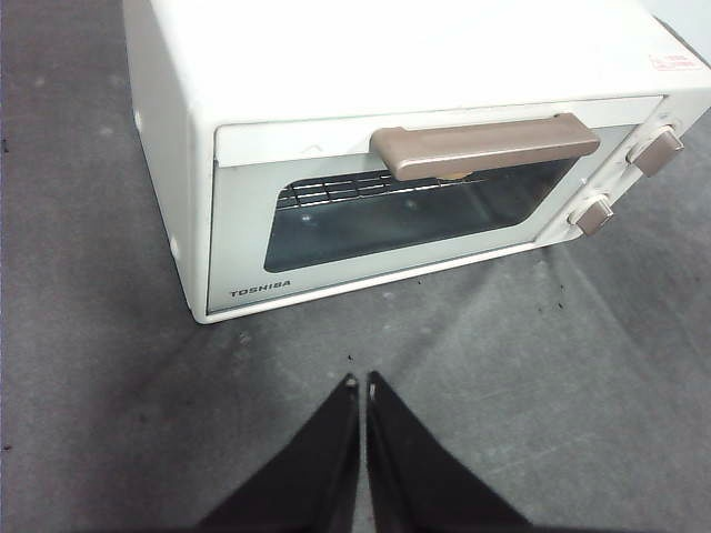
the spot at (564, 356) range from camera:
17.3 in
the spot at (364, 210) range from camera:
17.7 in
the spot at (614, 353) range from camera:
18.0 in
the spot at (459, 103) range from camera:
9.9 in
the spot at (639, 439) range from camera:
16.2 in
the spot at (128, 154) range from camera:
17.2 in
